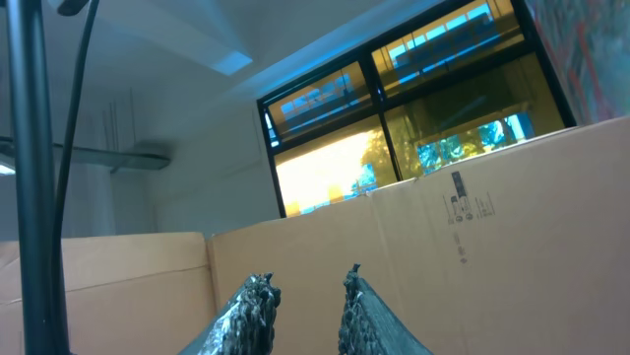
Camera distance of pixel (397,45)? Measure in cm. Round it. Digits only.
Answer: 304
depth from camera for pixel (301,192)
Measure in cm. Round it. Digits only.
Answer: 333
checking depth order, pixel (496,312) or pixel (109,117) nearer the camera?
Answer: pixel (496,312)
